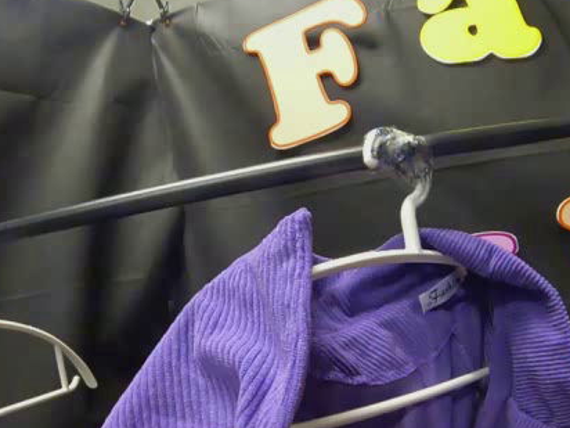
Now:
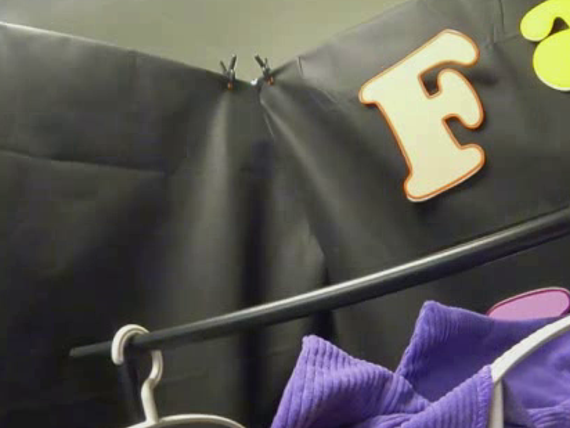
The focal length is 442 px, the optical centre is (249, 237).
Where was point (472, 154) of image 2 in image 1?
[339, 110]
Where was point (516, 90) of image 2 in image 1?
[397, 56]
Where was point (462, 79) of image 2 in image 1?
[344, 39]
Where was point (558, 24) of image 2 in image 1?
[457, 1]
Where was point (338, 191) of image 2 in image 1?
[205, 135]
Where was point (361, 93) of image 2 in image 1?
[246, 42]
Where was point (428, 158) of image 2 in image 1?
[296, 109]
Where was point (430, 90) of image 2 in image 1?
[311, 46]
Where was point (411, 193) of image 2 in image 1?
[275, 140]
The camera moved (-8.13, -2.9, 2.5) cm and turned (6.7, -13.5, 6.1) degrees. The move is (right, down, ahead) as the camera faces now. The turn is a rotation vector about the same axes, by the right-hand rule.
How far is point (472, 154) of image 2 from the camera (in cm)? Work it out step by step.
In image 1: (339, 110)
Lens distortion: too large to triangulate
Estimated depth ≈ 70.2 cm
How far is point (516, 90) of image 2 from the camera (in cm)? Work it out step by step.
In image 1: (397, 56)
Lens distortion: too large to triangulate
Estimated depth ≈ 63.9 cm
